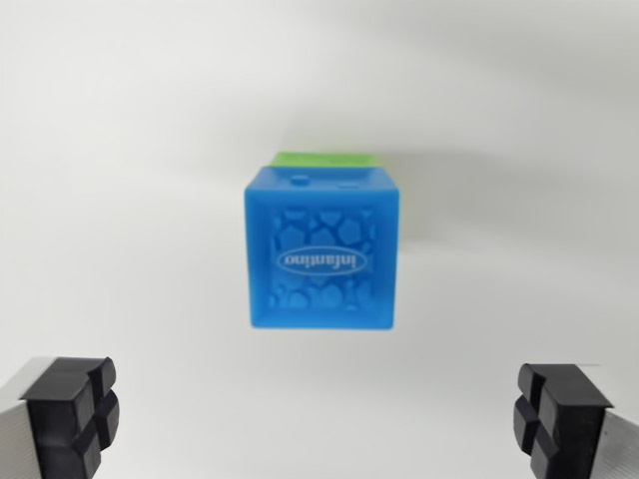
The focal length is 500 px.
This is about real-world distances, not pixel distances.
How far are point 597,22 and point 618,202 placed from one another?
0.312 ft

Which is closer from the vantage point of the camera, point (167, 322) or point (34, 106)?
point (34, 106)

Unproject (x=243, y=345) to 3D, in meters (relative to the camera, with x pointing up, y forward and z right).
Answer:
(-0.063, 0.307, -0.051)

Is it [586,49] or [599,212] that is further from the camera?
[599,212]

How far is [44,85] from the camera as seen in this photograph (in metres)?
0.264

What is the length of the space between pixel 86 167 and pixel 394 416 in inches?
9.23

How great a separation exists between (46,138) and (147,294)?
100 mm

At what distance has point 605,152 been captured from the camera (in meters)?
0.272

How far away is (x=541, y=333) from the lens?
30.4 centimetres

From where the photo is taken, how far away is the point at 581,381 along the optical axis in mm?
103

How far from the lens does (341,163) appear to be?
26.2 cm

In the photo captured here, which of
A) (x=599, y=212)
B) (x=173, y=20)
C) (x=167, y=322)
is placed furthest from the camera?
(x=167, y=322)

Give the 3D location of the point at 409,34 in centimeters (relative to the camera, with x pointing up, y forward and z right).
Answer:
(10.4, 25.6, 4.1)

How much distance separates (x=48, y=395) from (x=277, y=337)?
213mm

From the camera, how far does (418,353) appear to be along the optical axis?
30.8cm

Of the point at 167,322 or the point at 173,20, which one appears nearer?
the point at 173,20

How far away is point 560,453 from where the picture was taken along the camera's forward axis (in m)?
0.097

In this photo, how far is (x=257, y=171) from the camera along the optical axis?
0.276 metres

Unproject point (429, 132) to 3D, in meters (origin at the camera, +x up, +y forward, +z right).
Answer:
(0.058, 0.270, 0.054)

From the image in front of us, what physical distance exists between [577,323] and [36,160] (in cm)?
32.0

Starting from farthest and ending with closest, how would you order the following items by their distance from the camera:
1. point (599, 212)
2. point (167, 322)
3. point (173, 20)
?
point (167, 322), point (599, 212), point (173, 20)

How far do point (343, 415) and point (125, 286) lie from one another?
155 mm

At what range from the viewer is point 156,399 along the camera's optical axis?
1.042 feet
